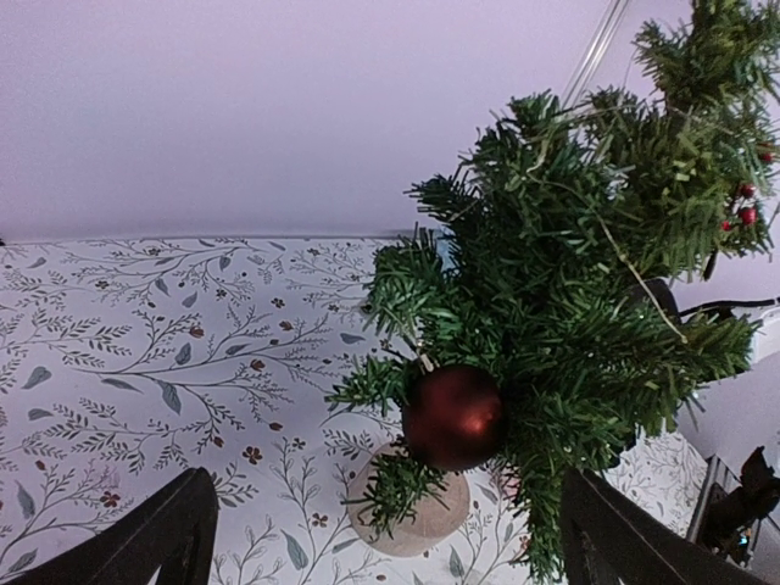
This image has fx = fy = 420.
Q: Which way would a fan aimed from the dark red ball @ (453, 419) at the tree push the air, left or right as seen by the camera?
A: right
Q: With the origin at the tree and x increasing to the left in the image, is the dark red ball's x coordinate negative or positive?
A: positive
